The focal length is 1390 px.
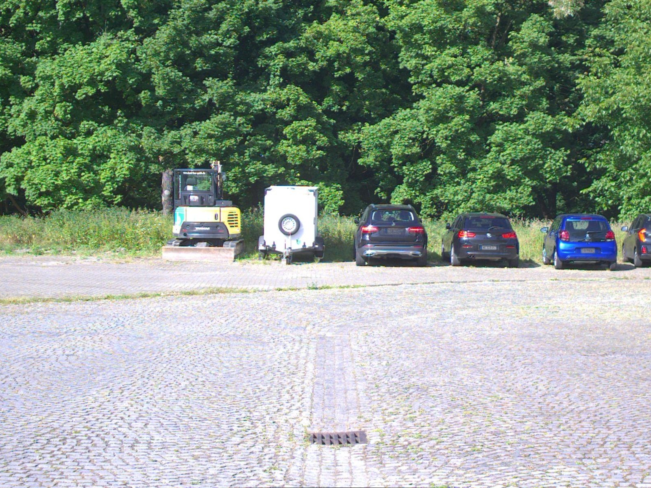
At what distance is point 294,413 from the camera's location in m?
11.3

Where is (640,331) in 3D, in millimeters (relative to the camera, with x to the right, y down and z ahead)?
(3968, 1093, 17581)

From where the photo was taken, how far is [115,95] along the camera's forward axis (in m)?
53.4

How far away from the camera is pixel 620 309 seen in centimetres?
2271

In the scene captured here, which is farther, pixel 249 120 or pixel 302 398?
pixel 249 120

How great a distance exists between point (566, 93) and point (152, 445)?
2083 inches

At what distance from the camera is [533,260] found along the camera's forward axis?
39940 millimetres

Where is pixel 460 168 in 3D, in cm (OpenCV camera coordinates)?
(487, -270, 5037)

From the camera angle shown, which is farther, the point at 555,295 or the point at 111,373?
the point at 555,295

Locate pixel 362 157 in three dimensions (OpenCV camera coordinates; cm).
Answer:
(152, -352, 5694)

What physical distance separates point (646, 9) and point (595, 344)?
111 feet

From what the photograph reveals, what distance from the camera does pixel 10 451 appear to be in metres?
8.98

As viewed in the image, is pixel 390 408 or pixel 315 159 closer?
pixel 390 408

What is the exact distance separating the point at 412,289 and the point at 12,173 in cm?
2451

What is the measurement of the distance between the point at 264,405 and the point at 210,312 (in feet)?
31.4

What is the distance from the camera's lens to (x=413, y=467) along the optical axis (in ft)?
29.7

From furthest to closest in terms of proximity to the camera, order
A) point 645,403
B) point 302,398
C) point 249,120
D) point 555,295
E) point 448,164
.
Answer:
point 448,164, point 249,120, point 555,295, point 302,398, point 645,403

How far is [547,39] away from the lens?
4861cm

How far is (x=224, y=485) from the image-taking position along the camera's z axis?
8.23 metres

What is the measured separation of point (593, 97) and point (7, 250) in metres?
26.6

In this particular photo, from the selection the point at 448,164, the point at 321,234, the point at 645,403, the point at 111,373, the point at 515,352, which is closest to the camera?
the point at 645,403

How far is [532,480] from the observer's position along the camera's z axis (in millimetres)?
8527

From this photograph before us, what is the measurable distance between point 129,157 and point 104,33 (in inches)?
219
